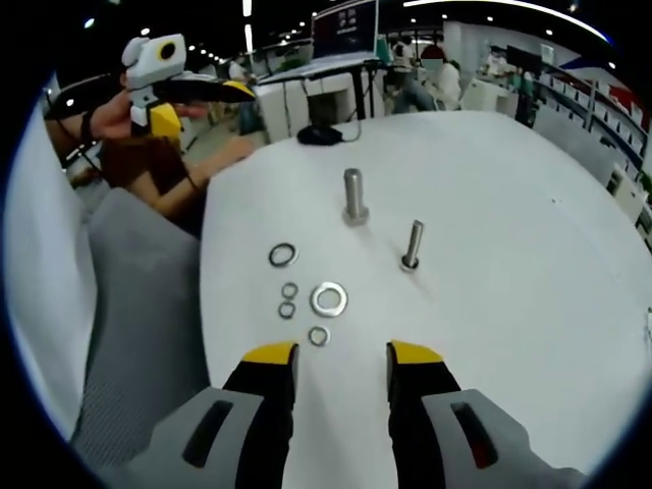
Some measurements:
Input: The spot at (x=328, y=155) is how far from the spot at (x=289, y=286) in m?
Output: Straight line: 0.288 metres.
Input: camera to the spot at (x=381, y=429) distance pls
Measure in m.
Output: I'd estimate 0.120 metres.
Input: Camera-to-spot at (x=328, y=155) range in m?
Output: 0.397 metres or so.
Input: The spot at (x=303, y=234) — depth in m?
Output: Approximately 0.263 metres.
